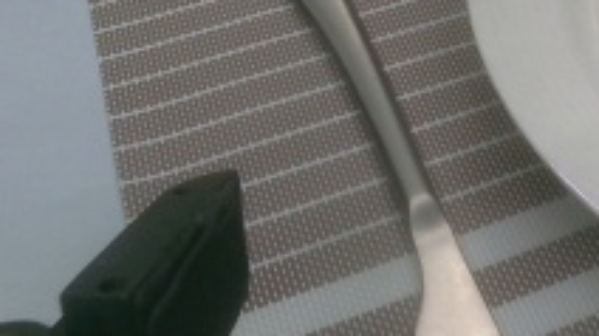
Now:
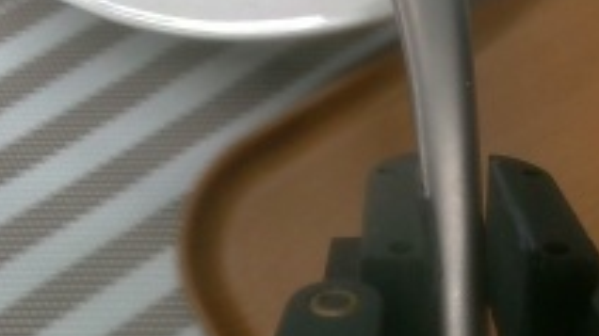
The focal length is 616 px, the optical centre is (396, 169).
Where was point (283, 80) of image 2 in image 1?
out of view
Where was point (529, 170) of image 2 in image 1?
on the gripper
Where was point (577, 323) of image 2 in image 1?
on the gripper
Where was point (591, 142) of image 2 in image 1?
out of view
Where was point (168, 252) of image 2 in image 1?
out of view
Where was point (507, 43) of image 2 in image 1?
out of view
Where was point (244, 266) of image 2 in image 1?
out of view
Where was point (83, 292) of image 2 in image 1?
out of view
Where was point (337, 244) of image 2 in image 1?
on the gripper
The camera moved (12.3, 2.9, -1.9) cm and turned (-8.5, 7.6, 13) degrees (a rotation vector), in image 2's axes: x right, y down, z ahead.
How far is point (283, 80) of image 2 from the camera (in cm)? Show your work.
Same point in image 1: out of view, so can't triangulate
Depth ≈ 19.3 cm
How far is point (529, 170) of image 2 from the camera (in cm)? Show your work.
Same point in image 1: it moves with the camera, so can't triangulate
Depth ≈ 9.5 cm
